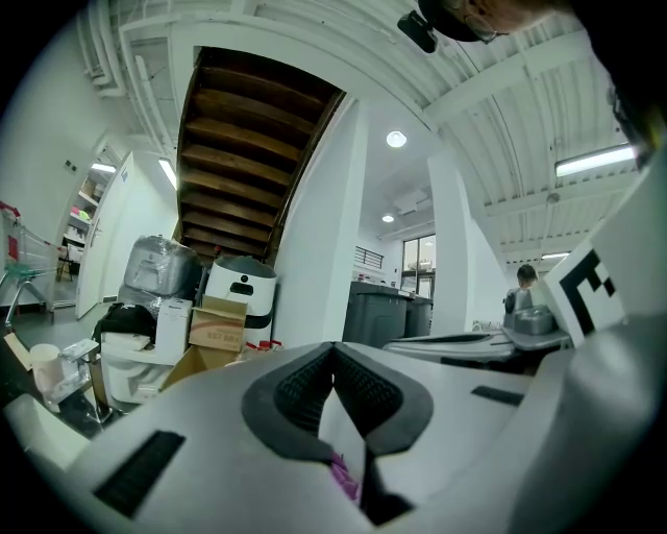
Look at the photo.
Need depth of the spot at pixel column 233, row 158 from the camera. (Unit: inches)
Approximately 48.0 inches
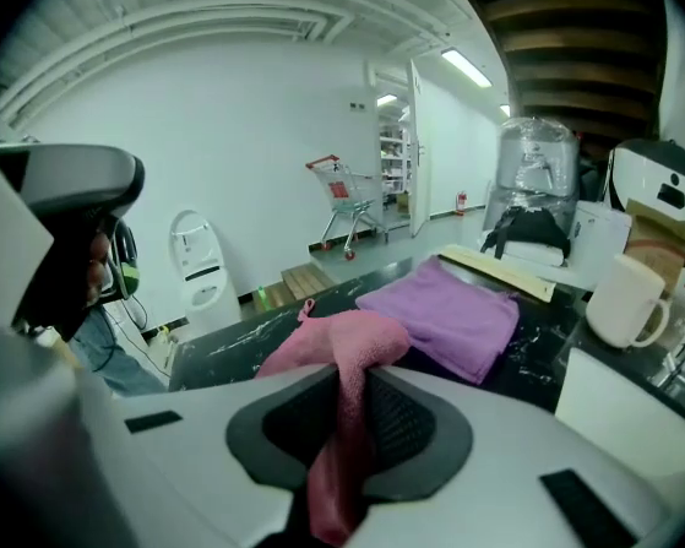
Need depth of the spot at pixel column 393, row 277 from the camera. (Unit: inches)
Approximately 10.8 inches
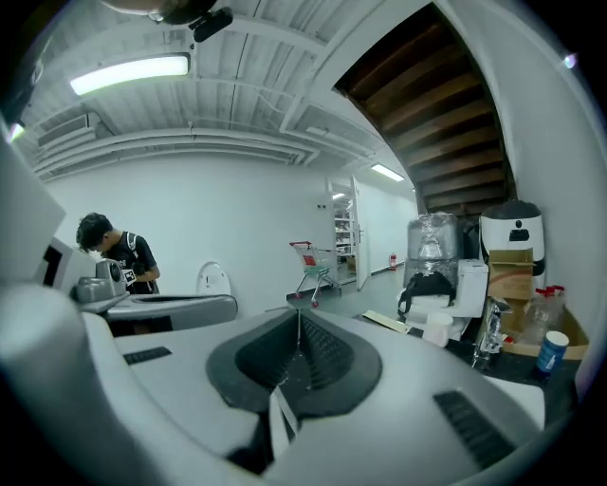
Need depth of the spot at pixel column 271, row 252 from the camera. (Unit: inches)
Approximately 80.4 inches
